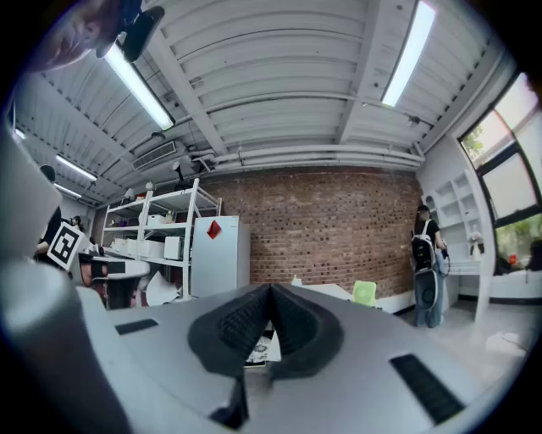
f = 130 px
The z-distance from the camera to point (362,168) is 195 cm.
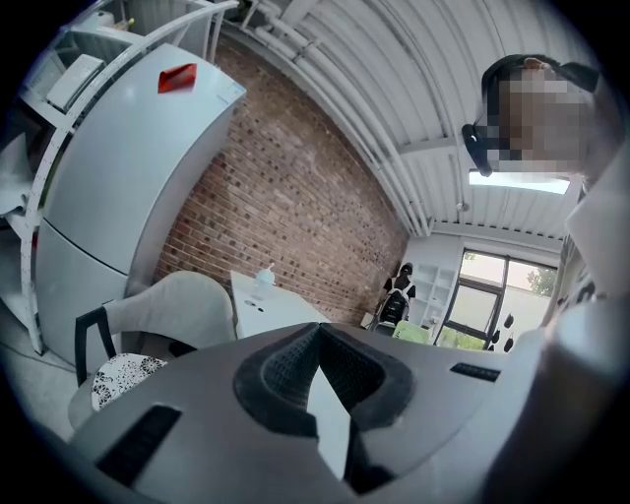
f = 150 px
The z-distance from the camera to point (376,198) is 204 cm.
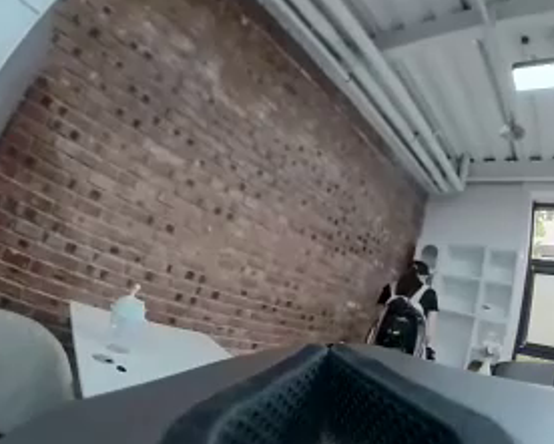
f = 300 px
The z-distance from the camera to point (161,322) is 144 cm.
